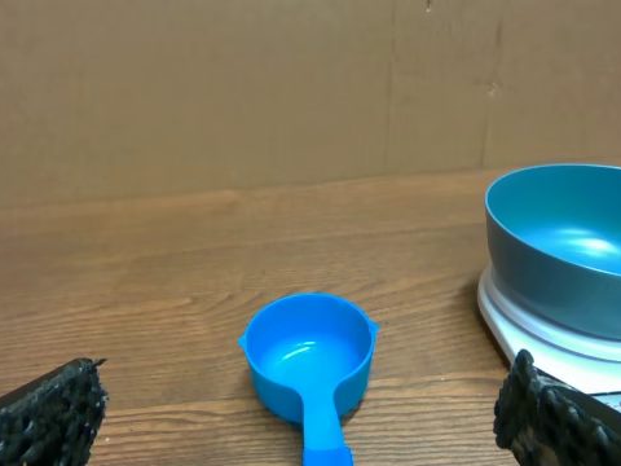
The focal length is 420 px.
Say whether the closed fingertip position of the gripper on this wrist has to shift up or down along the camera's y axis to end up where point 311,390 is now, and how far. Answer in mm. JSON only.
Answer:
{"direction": "down", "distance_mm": 56}

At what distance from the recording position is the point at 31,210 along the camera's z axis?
585 millimetres

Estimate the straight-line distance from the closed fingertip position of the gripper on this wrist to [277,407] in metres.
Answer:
0.186

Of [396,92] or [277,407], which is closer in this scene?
[277,407]

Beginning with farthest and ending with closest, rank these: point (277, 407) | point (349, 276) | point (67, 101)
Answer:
point (67, 101), point (349, 276), point (277, 407)

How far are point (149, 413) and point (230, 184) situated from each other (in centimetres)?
37.8

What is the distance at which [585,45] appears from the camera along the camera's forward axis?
56.5 cm

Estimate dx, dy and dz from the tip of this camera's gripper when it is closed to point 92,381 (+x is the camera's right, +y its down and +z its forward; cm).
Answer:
(-4.7, -0.1, -0.4)

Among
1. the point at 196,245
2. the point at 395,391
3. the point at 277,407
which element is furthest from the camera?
the point at 196,245

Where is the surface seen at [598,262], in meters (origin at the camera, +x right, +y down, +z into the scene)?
(0.239, 0.024, 0.347)

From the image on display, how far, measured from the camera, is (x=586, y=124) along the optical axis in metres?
0.621

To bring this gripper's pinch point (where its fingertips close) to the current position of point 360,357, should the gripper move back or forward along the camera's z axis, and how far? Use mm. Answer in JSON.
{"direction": "forward", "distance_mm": 201}

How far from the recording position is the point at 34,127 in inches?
21.42

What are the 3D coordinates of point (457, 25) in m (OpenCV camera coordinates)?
(0.188, -0.266, 0.538)

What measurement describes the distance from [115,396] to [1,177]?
440 millimetres

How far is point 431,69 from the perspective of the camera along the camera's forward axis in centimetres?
56.1

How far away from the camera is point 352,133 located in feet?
1.943

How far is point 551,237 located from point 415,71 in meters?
0.301

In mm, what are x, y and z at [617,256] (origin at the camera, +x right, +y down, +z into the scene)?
(255, 20, 347)

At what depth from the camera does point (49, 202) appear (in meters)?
0.597

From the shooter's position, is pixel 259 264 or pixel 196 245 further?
pixel 196 245

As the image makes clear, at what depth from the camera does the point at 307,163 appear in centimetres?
60.7

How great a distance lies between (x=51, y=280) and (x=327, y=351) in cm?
30.9

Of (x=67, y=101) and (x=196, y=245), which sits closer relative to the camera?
(x=196, y=245)

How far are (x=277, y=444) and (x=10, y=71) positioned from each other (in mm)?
540

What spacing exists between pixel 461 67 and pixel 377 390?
45.5cm

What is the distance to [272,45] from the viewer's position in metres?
0.527
